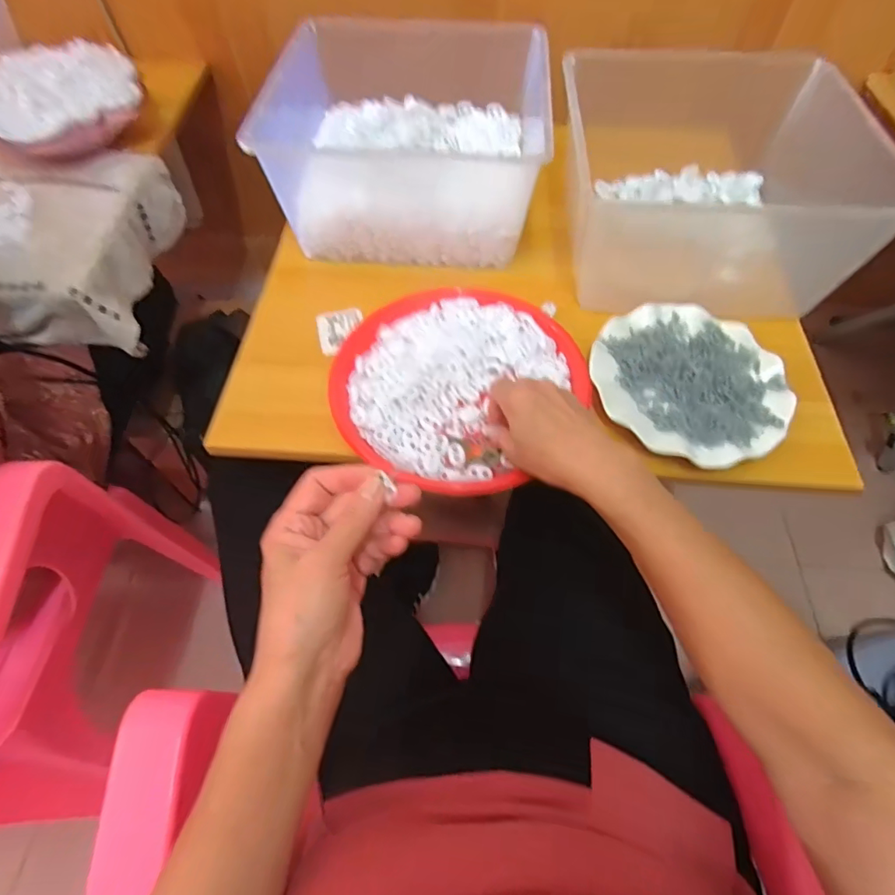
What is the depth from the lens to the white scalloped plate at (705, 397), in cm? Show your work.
Edges: (597, 395), (795, 395)
Actual span across the view ≈ 19.3 cm
Span in the image = 795 − 597 = 198 px
Focal length ≈ 510 px
Depth = focal length × actual span ÷ span in the image = 510 × 19.3 ÷ 198 = 49.7 cm
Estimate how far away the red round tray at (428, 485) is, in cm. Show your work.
Edges: (326, 392), (593, 392)
Actual span across the view ≈ 25.8 cm
Span in the image = 593 − 326 = 267 px
Depth = focal length × actual span ÷ span in the image = 510 × 25.8 ÷ 267 = 49.3 cm
